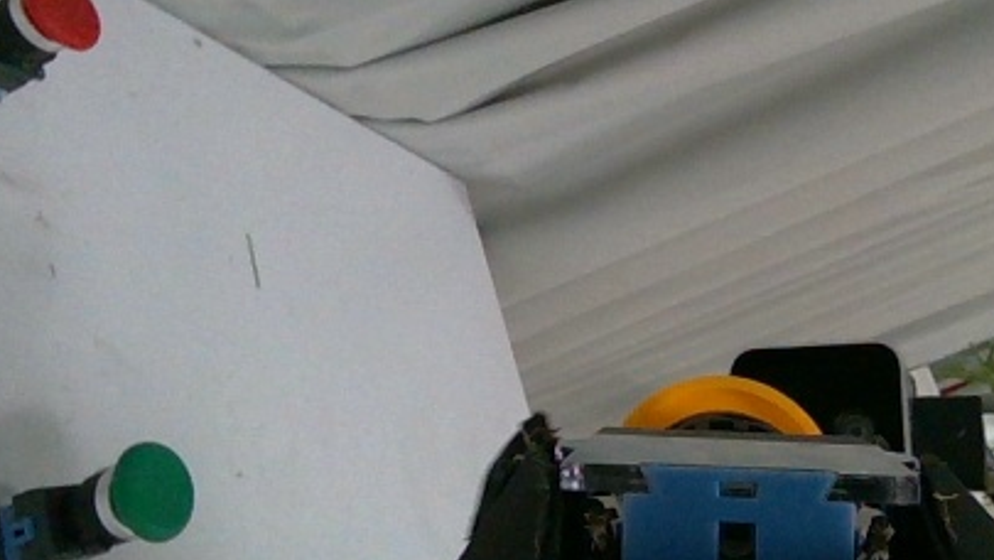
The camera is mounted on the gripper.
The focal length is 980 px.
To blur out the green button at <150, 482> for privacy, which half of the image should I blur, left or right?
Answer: left
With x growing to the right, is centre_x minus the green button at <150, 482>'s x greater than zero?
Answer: yes
